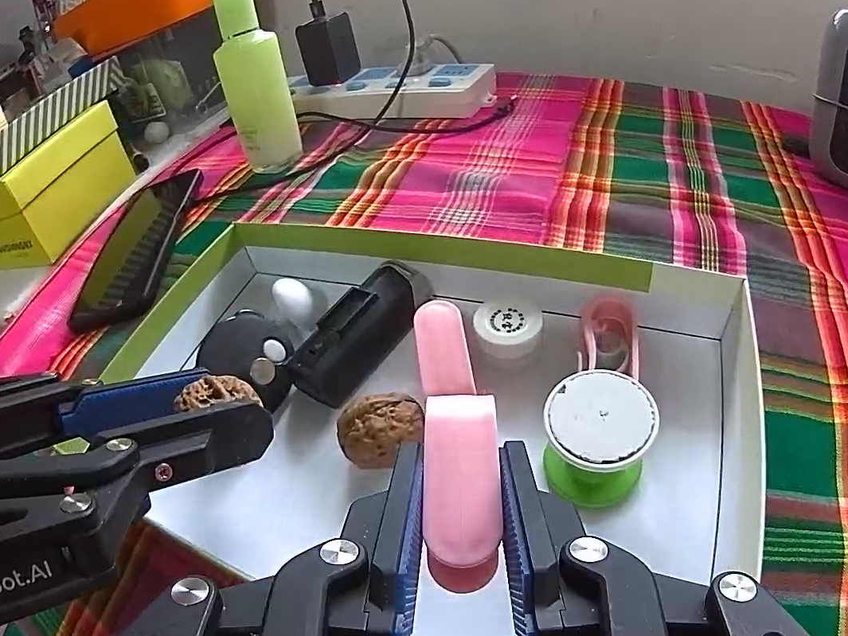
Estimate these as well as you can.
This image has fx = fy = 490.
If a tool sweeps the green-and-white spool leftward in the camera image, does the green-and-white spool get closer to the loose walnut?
Yes.

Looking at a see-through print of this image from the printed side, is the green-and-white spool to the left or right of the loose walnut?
Right.

